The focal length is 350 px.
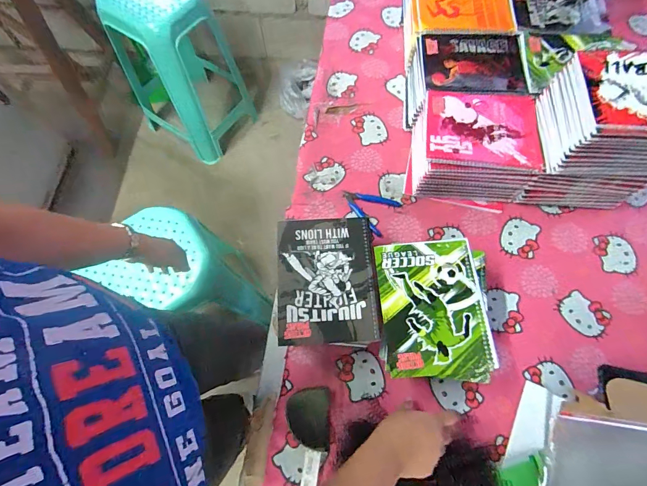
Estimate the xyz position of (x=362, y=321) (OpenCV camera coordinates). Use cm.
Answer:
(5.8, 11.6, 50.8)

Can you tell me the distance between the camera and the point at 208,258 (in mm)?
816

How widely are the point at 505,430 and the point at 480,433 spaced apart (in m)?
0.044

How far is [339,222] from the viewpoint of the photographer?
0.564 metres

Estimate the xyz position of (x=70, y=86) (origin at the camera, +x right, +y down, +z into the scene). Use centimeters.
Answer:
(-111.8, -69.0, 153.7)

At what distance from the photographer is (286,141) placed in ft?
5.151

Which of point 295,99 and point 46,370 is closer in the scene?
point 46,370

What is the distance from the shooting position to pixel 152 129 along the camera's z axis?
157.2 cm

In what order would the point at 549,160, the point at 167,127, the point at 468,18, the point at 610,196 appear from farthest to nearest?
1. the point at 167,127
2. the point at 468,18
3. the point at 610,196
4. the point at 549,160

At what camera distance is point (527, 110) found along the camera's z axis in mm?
636

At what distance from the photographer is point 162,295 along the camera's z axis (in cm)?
76.3

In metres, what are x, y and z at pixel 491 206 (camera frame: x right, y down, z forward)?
(0.337, -0.072, 0.694)

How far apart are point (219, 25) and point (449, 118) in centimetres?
131.8

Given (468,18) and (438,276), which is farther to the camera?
(468,18)

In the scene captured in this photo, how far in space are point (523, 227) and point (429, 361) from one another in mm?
364

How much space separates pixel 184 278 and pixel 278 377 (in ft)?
1.133

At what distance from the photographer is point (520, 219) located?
68.1 cm

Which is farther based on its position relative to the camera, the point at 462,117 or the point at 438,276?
the point at 462,117

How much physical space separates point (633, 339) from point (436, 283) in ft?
1.255

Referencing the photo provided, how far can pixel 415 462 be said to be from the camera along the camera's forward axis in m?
0.446

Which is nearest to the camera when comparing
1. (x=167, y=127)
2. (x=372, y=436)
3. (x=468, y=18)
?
(x=372, y=436)

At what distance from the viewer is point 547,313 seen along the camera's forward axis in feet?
2.025

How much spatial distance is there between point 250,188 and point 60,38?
41.89 inches
